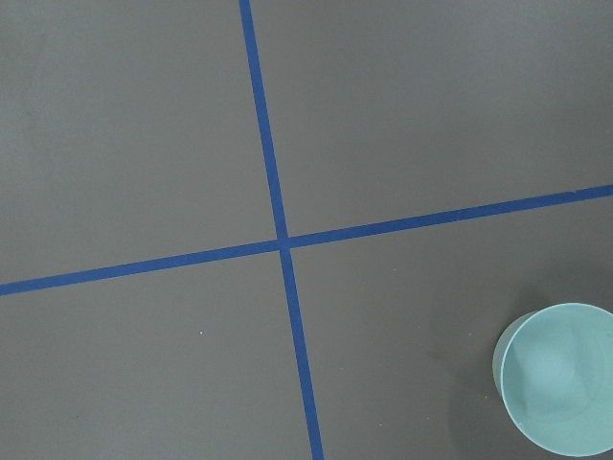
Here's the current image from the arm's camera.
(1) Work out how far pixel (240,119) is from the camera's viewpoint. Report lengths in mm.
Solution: around 414mm
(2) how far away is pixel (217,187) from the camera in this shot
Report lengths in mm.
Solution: around 411mm
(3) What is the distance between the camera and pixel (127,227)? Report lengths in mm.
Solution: around 411mm
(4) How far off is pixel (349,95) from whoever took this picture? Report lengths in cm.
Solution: around 41.4cm
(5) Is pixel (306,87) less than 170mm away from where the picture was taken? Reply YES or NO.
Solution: NO
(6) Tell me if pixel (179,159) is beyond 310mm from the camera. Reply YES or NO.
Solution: YES
